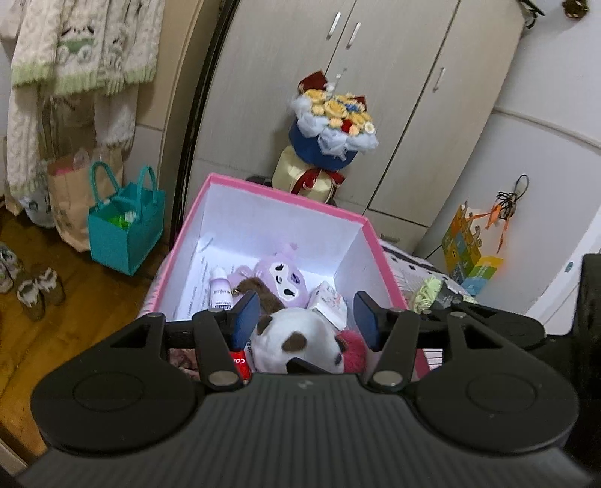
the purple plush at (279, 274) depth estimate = 31.0 centimeters
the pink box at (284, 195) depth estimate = 32.6 centimeters
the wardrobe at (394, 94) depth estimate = 86.2 centimeters
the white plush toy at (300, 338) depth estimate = 19.1 centimeters
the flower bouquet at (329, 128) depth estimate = 65.9 centimeters
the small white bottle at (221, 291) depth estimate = 27.2 centimeters
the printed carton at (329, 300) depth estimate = 30.7 centimeters
